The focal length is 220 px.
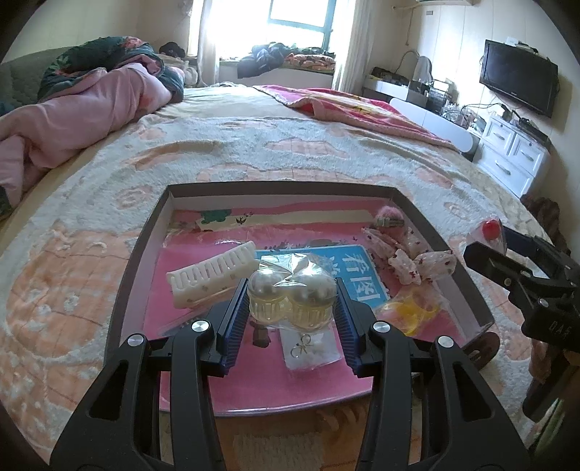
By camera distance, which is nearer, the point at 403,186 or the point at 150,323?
the point at 150,323

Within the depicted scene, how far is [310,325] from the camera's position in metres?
0.100

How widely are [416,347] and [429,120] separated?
84.81 inches

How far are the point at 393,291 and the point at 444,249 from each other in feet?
0.268

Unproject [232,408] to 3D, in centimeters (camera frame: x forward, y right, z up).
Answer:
(10.7, -3.7, -11.5)

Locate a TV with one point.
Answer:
(518, 82)

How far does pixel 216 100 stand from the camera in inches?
33.32

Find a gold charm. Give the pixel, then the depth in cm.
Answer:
(307, 348), 13.9 cm

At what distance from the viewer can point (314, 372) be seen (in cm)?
13.4

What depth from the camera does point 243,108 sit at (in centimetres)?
71.5

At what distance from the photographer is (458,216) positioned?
13.05 inches

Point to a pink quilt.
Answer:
(72, 108)

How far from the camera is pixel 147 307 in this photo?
15.1cm

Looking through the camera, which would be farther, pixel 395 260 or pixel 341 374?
pixel 395 260

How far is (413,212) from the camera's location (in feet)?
0.842

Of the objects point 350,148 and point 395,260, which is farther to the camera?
point 350,148

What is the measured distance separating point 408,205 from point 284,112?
591 millimetres

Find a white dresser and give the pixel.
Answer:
[514,152]

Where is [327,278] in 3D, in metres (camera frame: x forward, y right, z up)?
(0.103, 0.018, -0.022)

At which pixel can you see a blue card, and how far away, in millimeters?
[359,268], 213 millimeters

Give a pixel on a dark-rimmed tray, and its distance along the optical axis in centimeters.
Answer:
(135, 253), 15.2 centimeters

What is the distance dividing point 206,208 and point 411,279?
0.767 ft

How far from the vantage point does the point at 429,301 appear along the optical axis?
0.548 feet
